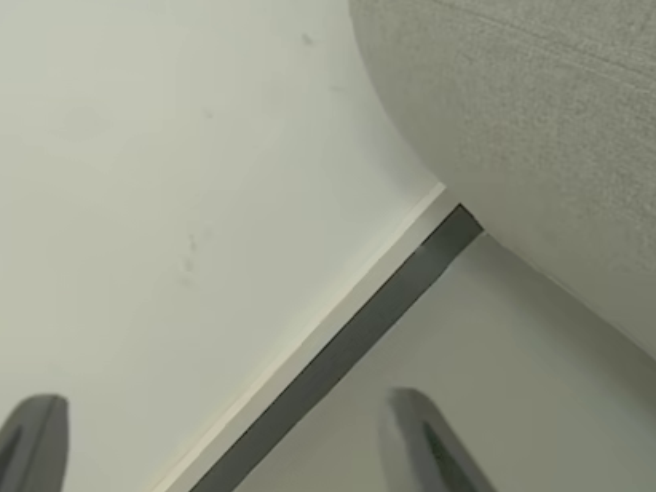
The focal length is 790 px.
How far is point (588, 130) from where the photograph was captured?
0.309m

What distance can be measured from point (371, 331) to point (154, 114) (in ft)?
0.932

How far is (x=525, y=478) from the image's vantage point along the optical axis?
0.579 meters

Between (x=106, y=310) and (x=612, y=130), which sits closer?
(x=612, y=130)

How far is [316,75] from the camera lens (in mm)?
652

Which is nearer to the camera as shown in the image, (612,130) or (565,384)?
(612,130)

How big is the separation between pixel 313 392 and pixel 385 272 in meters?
0.135

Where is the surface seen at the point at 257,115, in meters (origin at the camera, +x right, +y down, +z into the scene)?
(-0.056, -0.100, 0.646)

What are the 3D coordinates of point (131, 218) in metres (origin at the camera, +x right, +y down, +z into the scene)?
(-0.157, -0.023, 0.638)

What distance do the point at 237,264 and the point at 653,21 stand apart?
454 mm

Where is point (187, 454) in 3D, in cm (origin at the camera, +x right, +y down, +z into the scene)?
(-13.5, 20.0, 73.9)

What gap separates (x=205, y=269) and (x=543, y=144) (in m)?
0.390

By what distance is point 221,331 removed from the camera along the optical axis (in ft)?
2.307

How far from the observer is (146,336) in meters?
0.680

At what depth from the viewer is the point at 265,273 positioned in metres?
0.699

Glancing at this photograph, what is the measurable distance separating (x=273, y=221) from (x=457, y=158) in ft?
0.862

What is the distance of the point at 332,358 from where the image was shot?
0.750 meters

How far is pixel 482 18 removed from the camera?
0.365 metres

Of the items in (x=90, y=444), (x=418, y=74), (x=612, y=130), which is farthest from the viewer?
(x=90, y=444)

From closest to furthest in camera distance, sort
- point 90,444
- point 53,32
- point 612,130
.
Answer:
1. point 612,130
2. point 53,32
3. point 90,444

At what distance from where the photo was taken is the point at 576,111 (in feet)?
1.025

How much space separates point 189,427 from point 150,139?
0.274 meters

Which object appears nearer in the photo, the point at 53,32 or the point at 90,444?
the point at 53,32
